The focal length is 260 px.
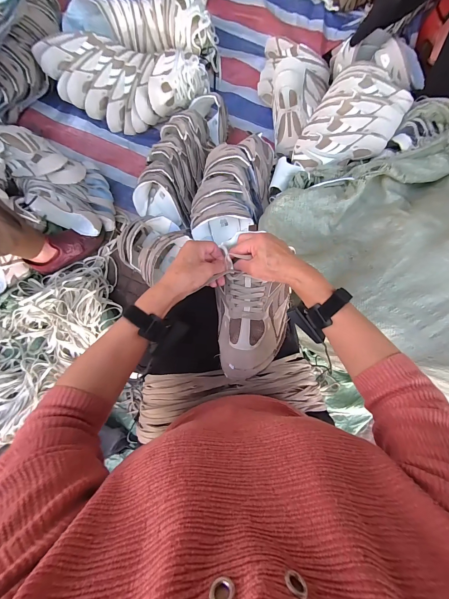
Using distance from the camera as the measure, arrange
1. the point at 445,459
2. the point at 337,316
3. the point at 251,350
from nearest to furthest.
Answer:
the point at 445,459, the point at 337,316, the point at 251,350

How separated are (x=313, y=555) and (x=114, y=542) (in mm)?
129

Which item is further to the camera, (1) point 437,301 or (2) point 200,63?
(2) point 200,63

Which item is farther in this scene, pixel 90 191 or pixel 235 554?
pixel 90 191

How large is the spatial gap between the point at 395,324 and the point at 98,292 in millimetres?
793

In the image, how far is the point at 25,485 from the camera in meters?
0.231

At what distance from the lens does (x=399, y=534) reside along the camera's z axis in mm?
175

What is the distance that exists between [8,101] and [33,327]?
0.687 meters

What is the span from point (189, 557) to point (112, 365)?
0.230m

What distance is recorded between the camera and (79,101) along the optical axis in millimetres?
797

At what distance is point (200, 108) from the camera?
2.716 ft

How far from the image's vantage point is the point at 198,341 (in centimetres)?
52.4

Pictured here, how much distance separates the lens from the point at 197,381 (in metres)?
0.455

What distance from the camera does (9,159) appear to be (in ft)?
2.397

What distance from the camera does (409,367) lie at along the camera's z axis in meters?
0.322

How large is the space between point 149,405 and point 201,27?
1017 millimetres

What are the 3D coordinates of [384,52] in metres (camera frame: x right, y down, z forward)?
(0.456, -0.703, 0.730)

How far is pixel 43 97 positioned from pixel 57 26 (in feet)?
0.683

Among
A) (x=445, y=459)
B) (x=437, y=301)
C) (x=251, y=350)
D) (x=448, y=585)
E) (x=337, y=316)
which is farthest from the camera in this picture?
(x=437, y=301)

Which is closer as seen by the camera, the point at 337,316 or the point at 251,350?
the point at 337,316

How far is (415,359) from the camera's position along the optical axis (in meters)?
0.553

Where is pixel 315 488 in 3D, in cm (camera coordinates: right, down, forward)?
(7.0, 14.3, 20.1)

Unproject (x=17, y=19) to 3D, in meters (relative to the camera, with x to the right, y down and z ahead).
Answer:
(-0.562, -0.760, 0.720)
